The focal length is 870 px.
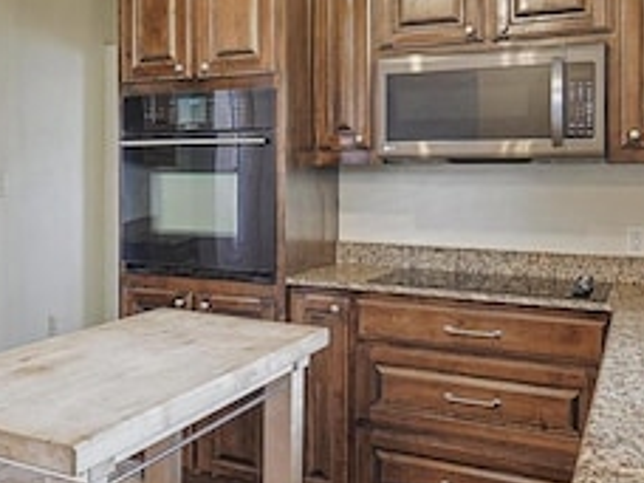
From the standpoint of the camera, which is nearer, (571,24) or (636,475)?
(636,475)

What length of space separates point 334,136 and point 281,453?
5.07 feet

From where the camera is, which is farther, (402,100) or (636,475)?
(402,100)

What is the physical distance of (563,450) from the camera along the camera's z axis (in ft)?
10.5

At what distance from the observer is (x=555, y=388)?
319cm

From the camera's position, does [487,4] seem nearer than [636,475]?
No

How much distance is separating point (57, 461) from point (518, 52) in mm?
2478

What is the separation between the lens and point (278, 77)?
3.32m

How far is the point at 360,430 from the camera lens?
133 inches

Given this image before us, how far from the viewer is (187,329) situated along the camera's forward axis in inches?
93.1

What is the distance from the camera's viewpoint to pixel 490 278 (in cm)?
368

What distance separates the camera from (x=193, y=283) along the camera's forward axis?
11.5 ft

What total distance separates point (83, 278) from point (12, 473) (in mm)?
1527

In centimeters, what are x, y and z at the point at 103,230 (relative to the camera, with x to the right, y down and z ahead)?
(-134, -7, 520)

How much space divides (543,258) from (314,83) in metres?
1.13

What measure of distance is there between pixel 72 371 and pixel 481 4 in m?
2.22

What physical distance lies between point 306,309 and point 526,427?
83 cm

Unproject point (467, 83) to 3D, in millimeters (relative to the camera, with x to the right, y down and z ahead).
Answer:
(503, -592, 3420)

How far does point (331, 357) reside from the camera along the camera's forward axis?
3387mm

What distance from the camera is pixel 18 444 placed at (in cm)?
143

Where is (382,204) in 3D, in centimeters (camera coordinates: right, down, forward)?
(23, -17, 397)
